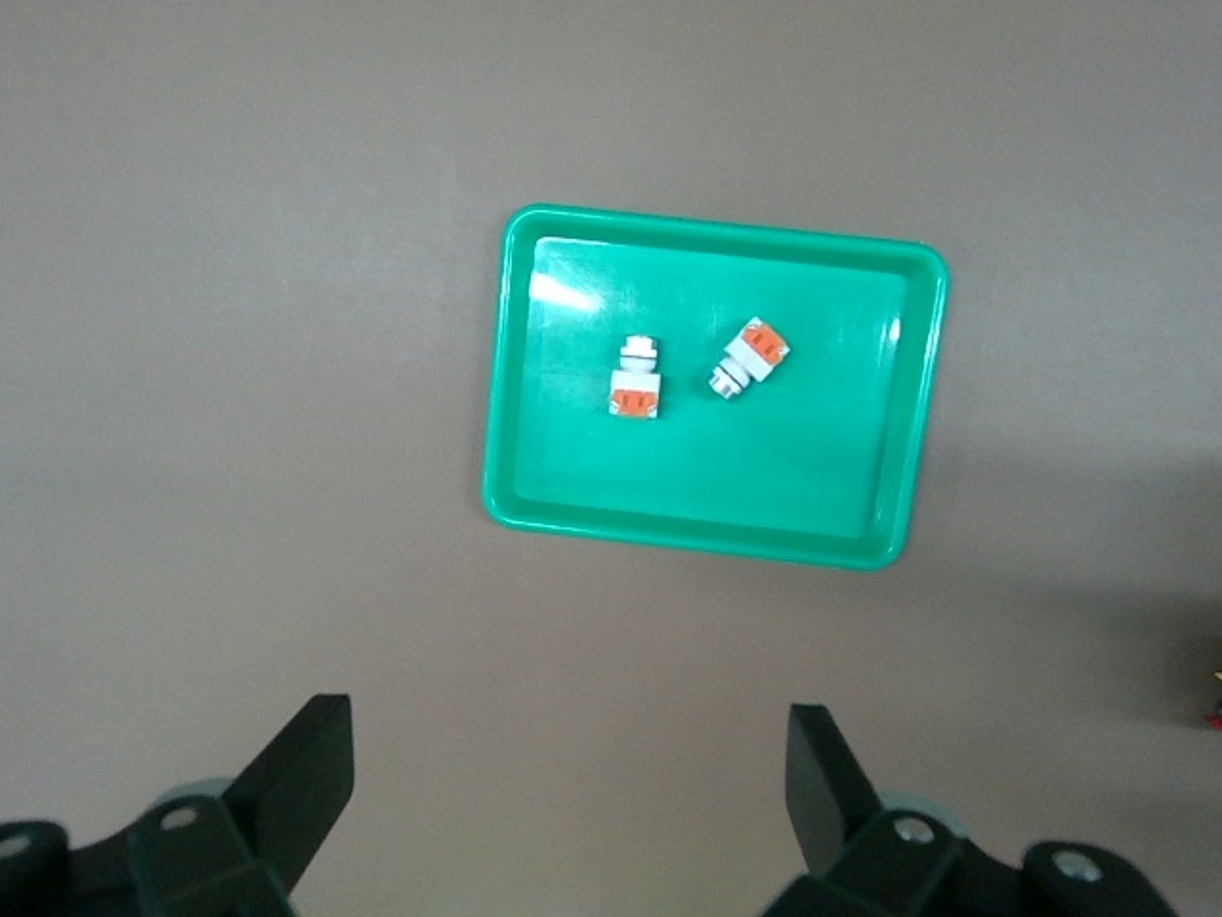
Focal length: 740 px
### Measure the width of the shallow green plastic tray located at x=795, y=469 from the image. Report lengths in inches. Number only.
13.2

